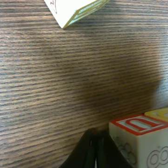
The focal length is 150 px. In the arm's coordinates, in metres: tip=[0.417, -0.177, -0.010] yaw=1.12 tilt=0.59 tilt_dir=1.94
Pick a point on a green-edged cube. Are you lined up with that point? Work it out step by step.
Green-edged cube: at (73, 9)
Going straight down, the gripper lands at: (92, 135)
Gap right in the image: about -0.021 m
Gap up in the image: about 0.066 m
Image right, in the arm's axes = (cos(yaw), sin(yaw)) = (cos(1.12), sin(1.12)) = (0.436, 0.900)
Image up, in the arm's axes = (-sin(yaw), cos(yaw)) = (-0.900, 0.436)
Move = gap right * image right + gap up * image up = -0.021 * (0.436, 0.900) + 0.066 * (-0.900, 0.436) = (-0.069, 0.010) m
New position = tip + move = (0.417, -0.177) + (-0.069, 0.010) = (0.348, -0.167) m
Distance to move = sqrt((-0.069)^2 + 0.010^2) = 0.070 m
Lined up (within 0.02 m)? 0.070 >= 0.02, so no
